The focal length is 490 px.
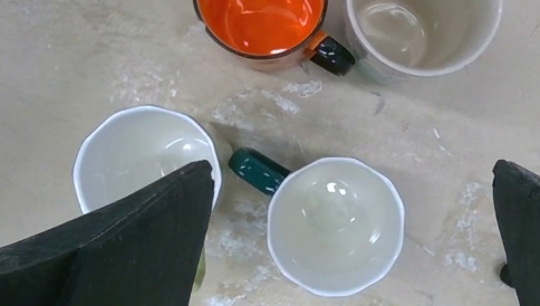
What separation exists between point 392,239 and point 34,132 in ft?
0.975

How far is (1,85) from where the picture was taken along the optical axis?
16.60 inches

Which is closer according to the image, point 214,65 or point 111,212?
point 111,212

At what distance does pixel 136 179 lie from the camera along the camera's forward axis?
0.320 m

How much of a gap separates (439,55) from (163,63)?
222 mm

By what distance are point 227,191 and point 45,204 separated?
0.142 meters

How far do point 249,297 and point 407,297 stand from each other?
131mm

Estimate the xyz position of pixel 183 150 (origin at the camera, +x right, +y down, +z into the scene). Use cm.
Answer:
(-5.3, -0.2, 32.0)

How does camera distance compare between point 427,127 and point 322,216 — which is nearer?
point 322,216

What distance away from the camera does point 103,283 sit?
93 mm

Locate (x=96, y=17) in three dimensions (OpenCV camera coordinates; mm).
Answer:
(-139, -111, 415)

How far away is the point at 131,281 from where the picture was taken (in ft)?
0.338

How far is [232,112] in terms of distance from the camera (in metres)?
0.409

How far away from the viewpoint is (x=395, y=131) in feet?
1.310

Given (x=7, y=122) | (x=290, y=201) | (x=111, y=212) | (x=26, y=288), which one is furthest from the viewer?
(x=7, y=122)

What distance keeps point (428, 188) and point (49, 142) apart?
0.310 m

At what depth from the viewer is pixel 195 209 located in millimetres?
139

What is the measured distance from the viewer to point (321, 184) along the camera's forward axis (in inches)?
11.78

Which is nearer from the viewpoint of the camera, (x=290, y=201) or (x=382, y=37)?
(x=290, y=201)

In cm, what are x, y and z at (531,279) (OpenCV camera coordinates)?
(6.3, 3.1, 11.0)

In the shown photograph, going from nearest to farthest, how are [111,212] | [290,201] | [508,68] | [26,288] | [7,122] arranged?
1. [26,288]
2. [111,212]
3. [290,201]
4. [508,68]
5. [7,122]

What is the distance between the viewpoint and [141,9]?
1.352ft

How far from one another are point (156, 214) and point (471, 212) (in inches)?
13.62
